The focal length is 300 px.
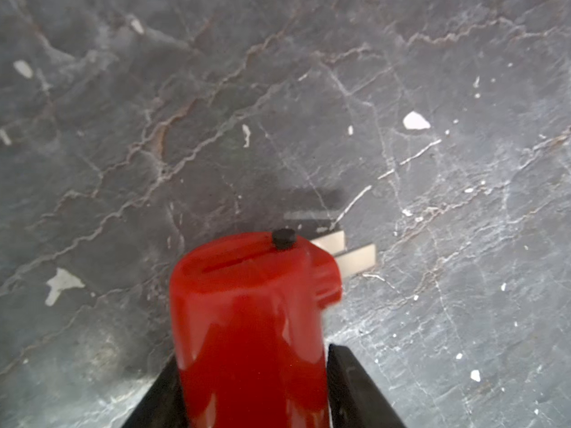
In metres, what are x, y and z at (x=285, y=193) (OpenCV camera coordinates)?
(0.000, -0.006, 0.089)

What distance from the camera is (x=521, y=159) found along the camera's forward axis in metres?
0.11

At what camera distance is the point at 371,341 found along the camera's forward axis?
0.11m

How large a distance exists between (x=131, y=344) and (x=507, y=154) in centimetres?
13.2

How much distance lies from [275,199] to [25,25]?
0.07 metres

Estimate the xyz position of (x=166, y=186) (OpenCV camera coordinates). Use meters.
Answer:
(-0.032, -0.007, 0.079)

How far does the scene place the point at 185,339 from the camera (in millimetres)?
69

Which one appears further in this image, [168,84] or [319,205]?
[319,205]

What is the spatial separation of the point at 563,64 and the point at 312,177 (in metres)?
0.09

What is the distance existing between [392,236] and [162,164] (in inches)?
2.93

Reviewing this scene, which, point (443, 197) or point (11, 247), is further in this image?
point (443, 197)

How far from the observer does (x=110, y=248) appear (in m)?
0.08

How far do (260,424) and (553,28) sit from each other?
134 mm

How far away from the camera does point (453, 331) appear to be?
0.12 m

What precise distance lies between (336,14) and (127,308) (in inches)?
3.76

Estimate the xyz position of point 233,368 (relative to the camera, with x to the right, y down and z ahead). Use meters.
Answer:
(-0.012, 0.032, 0.069)

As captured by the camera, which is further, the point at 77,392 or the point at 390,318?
the point at 390,318

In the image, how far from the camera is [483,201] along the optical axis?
109 millimetres

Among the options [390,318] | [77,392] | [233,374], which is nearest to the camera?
[233,374]

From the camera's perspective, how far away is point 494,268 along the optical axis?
4.70 inches

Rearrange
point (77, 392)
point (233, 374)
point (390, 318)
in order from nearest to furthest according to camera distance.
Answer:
point (233, 374), point (77, 392), point (390, 318)

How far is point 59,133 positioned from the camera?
0.225ft

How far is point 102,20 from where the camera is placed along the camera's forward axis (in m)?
0.06
